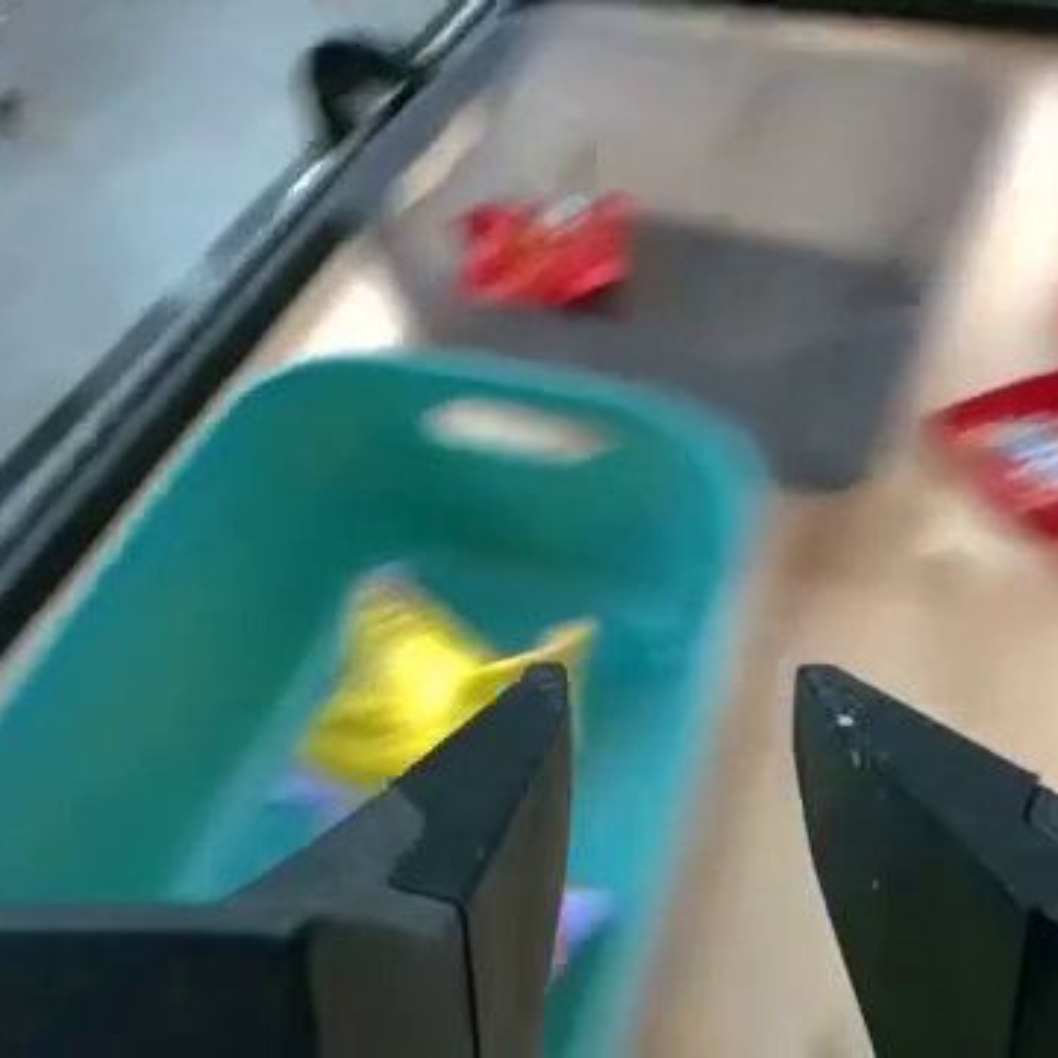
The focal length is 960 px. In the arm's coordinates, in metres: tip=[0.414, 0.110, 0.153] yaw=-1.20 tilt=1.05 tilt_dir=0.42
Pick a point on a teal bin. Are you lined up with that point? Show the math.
Teal bin: at (553, 489)
Spot straight below the gripper: (701, 1025)
Error right in the image ~ -0.033 m
Error up in the image ~ 0.129 m
Image right, in the arm's axes = (cos(yaw), sin(yaw)) = (cos(-1.20), sin(-1.20)) = (0.362, -0.932)
Image up, in the arm's axes = (-sin(yaw), cos(yaw)) = (0.932, 0.362)
Move = error right * image right + error up * image up = -0.033 * (0.362, -0.932) + 0.129 * (0.932, 0.362) = (0.108, 0.077) m
Target = tip + move = (0.414, 0.110) + (0.108, 0.077) = (0.522, 0.187) m
Distance to move = sqrt(0.108**2 + 0.077**2) = 0.133 m
Lined up (within 0.02 m)? 0.133 >= 0.02, so no
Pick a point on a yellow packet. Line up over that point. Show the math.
Yellow packet: at (424, 674)
Spot straight below the gripper: (701, 1025)
Error right in the image ~ -0.066 m
Error up in the image ~ 0.076 m
Image right, in the arm's axes = (cos(yaw), sin(yaw)) = (cos(-1.20), sin(-1.20)) = (0.362, -0.932)
Image up, in the arm's axes = (-sin(yaw), cos(yaw)) = (0.932, 0.362)
Move = error right * image right + error up * image up = -0.066 * (0.362, -0.932) + 0.076 * (0.932, 0.362) = (0.047, 0.089) m
Target = tip + move = (0.414, 0.110) + (0.047, 0.089) = (0.461, 0.199) m
Distance to move = sqrt(0.047**2 + 0.089**2) = 0.101 m
Lined up before moving (within 0.02 m)? 0.101 >= 0.02, so no
